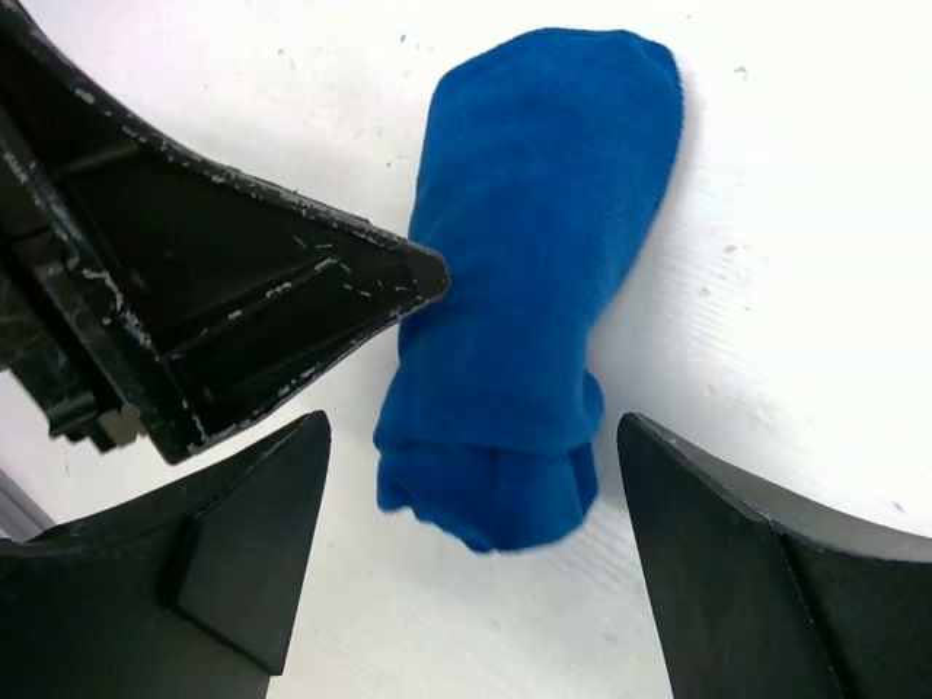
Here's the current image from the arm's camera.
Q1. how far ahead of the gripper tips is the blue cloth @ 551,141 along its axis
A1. roughly 4.0 inches

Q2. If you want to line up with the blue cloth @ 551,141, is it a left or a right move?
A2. right

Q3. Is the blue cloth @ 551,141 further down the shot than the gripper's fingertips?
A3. no

